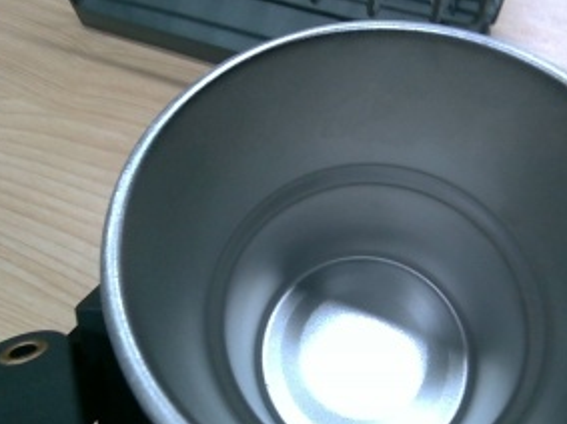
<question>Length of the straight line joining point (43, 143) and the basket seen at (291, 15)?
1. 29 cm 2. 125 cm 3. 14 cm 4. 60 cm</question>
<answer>3</answer>
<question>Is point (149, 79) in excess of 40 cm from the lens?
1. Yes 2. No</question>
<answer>2</answer>
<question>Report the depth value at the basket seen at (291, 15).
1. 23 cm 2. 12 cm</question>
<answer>1</answer>
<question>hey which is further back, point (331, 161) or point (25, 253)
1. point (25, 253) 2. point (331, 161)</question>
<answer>1</answer>
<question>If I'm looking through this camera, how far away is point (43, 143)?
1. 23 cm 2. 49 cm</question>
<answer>1</answer>
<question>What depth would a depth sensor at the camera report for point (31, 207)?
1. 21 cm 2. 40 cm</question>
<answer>1</answer>
